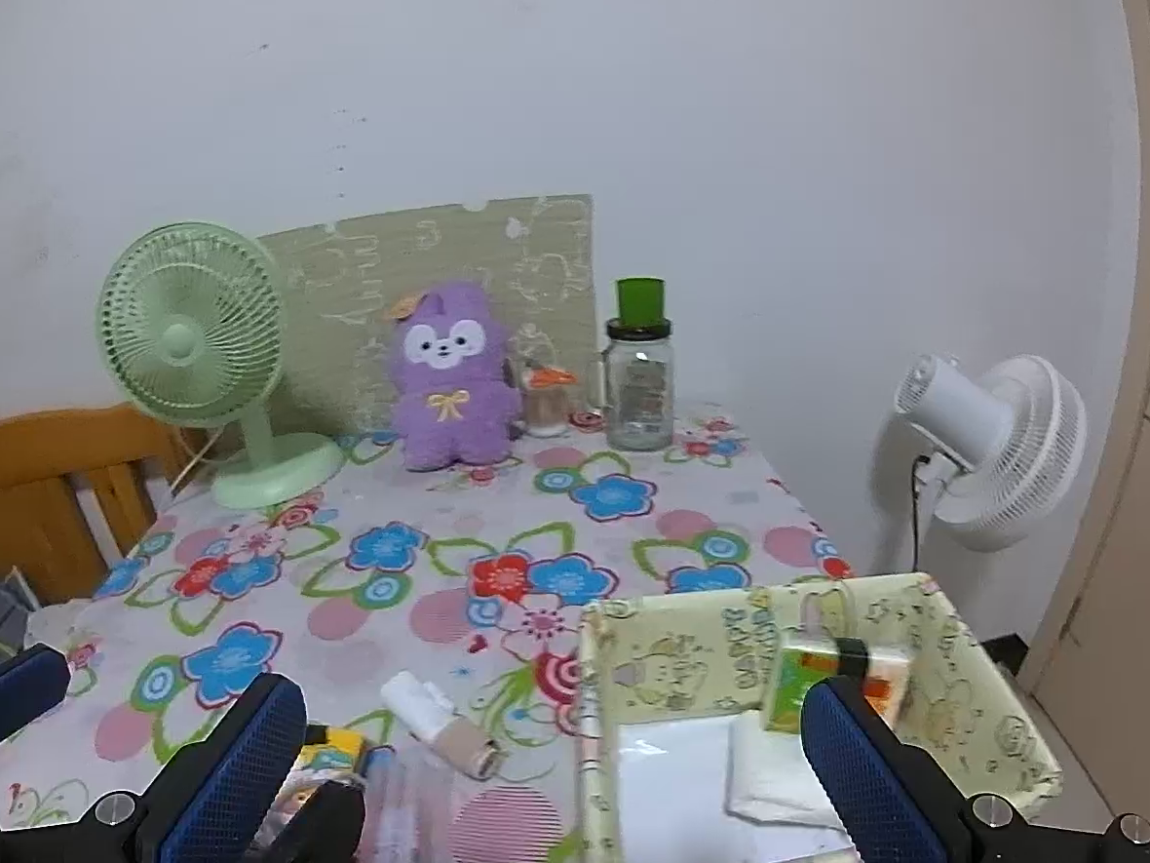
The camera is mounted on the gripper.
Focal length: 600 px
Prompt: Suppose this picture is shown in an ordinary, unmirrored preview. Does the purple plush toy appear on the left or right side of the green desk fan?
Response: right

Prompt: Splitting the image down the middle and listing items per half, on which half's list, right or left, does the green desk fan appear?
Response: left

